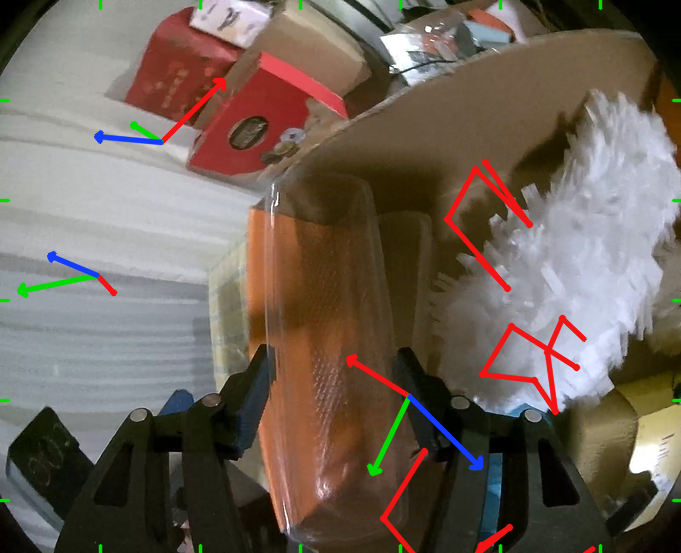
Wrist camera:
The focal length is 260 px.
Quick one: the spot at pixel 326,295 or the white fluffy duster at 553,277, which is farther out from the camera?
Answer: the spot at pixel 326,295
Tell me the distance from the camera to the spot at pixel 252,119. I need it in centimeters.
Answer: 44.7cm
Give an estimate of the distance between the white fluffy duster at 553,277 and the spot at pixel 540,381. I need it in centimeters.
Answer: 4.2cm
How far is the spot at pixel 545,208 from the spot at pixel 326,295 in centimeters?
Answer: 12.4cm
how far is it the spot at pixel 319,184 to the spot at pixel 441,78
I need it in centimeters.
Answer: 9.3cm
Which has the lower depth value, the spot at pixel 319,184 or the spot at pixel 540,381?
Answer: the spot at pixel 540,381
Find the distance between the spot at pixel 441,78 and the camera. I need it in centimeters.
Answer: 8.0cm
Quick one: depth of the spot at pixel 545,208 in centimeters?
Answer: 7.9cm
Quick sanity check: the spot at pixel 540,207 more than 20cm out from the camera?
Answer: no
